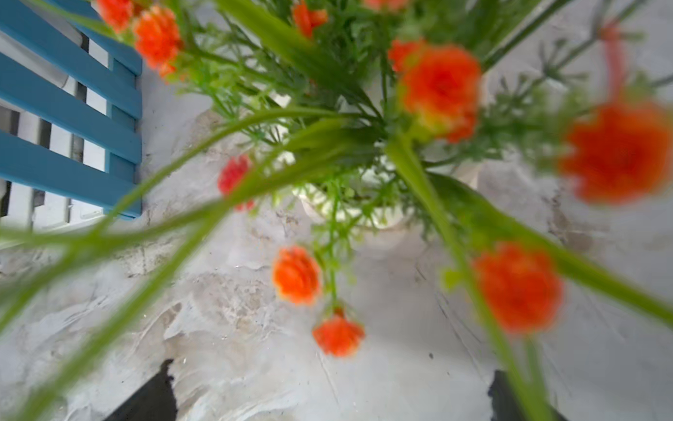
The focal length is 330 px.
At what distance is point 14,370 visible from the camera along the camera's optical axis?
222mm

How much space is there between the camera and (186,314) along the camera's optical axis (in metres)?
0.204

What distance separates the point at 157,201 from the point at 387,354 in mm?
180

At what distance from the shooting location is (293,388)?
7.13 inches

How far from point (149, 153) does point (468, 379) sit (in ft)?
0.809

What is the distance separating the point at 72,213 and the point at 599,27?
1.159 ft

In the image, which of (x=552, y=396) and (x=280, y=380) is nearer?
(x=552, y=396)

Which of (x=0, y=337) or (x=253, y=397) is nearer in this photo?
(x=253, y=397)

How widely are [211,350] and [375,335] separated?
0.099 metres

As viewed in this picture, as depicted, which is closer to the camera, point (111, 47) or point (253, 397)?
point (253, 397)

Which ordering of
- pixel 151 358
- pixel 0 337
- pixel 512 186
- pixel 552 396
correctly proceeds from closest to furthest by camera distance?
pixel 552 396
pixel 512 186
pixel 151 358
pixel 0 337

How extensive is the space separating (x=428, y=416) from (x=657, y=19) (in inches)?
9.47

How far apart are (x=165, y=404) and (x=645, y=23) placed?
11.21 inches

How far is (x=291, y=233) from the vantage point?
0.202 metres

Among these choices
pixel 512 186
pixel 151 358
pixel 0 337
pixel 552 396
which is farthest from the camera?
pixel 0 337

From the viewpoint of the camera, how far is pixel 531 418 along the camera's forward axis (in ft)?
0.257

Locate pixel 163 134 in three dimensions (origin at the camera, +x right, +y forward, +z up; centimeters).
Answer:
(-12.8, 24.0, 5.3)

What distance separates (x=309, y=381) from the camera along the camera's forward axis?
180 mm

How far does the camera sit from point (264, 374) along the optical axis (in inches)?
7.33

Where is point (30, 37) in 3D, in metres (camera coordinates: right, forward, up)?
(-0.168, 0.175, 0.089)

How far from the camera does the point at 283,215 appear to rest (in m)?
0.205

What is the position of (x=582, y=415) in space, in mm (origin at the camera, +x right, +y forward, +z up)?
(113, 152, -88)

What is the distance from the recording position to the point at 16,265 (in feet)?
0.796
